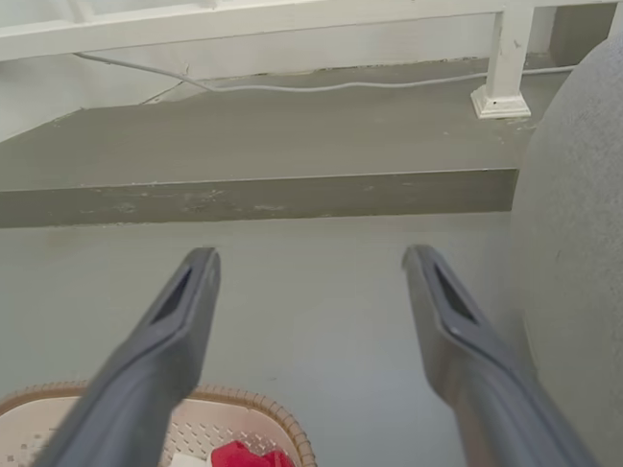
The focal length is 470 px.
farther object (point (43, 246) | point (350, 329)): point (43, 246)
closest to lens, point (232, 56) or point (179, 449): point (179, 449)
depth offset point (520, 40) relative to point (596, 343) (millimetres): 356
point (123, 450) distance from viewpoint (millimetres): 65
